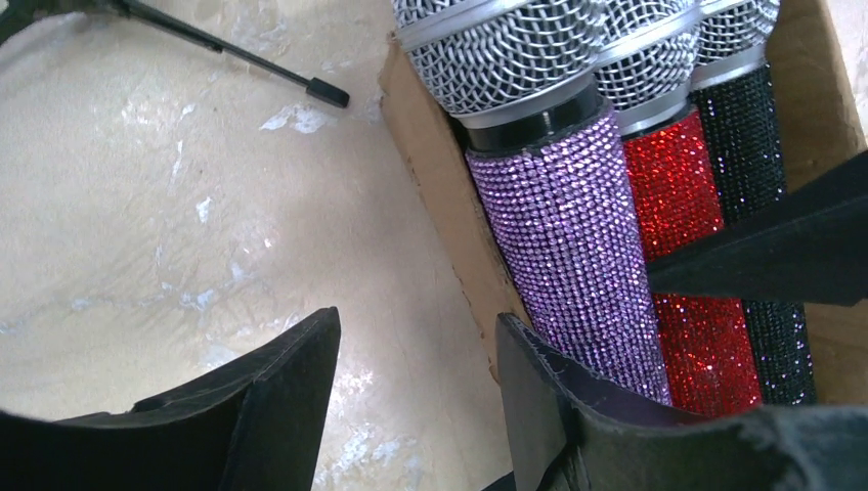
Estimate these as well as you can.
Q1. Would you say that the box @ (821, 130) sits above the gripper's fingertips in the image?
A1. Yes.

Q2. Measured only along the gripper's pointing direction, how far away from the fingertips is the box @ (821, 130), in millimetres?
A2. Around 67 millimetres to go.

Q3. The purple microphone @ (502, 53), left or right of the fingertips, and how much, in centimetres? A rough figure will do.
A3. Something like 2 centimetres right.

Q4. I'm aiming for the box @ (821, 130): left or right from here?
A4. My answer: right.

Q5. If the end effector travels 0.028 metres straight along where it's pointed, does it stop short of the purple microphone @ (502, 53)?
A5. no

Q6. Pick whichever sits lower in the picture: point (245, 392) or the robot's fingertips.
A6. Point (245, 392) is lower in the picture.

